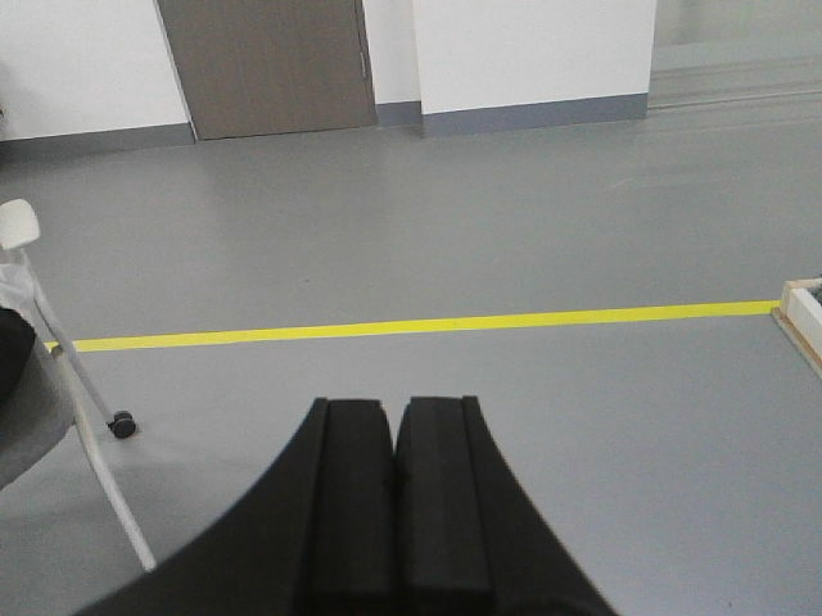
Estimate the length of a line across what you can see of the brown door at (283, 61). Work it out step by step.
True size ≈ 91.3 cm
Edge pixels: (178, 70), (367, 55)
Size in pixels = √((367 − 178)² + (70 − 55)²) = 190 px
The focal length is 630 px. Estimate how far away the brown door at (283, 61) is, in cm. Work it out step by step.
Depth = focal length × true size / size in pixels = 630 × 91.3 / 190 = 302.7 cm
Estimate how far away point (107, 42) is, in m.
3.00
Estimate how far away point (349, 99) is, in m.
3.08
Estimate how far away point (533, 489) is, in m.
1.17
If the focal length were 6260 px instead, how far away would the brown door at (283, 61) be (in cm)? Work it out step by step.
Depth = focal length × true size / size in pixels = 6260 × 91.3 / 190 = 3008.1 cm
